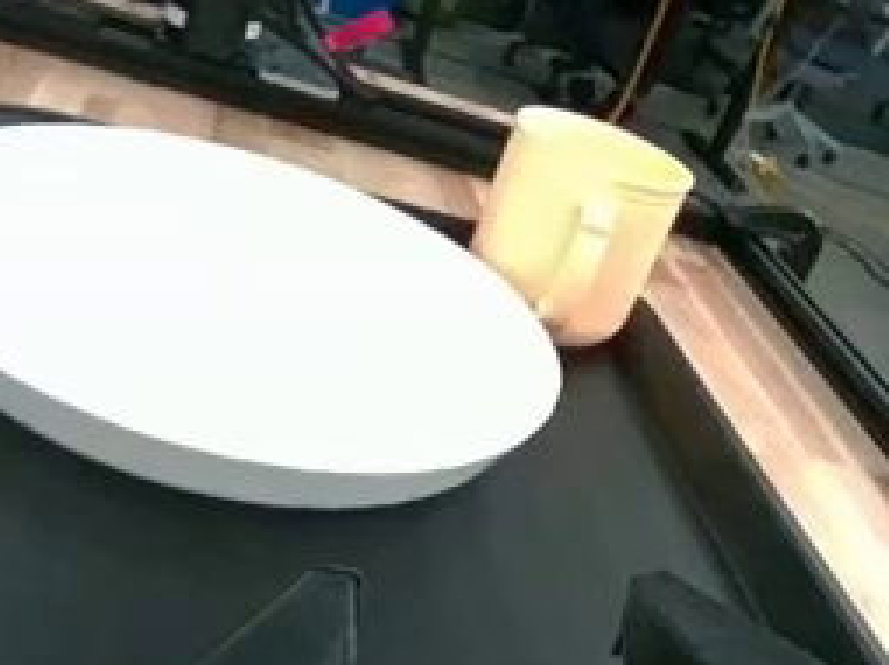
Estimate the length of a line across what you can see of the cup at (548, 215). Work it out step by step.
True size ≈ 8.1 cm
Edges: (492, 187), (649, 266)
Apparent size = √((649 − 492)² + (266 − 187)²) = 176 px
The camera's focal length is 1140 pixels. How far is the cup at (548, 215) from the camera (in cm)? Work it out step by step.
Depth = focal length × true size / apparent size = 1140 × 8.1 / 176 = 52.5 cm
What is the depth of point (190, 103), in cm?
68.1
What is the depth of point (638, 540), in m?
0.427
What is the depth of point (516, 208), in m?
0.526
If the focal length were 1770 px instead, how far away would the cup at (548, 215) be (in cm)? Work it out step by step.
Depth = focal length × true size / apparent size = 1770 × 8.1 / 176 = 81.5 cm
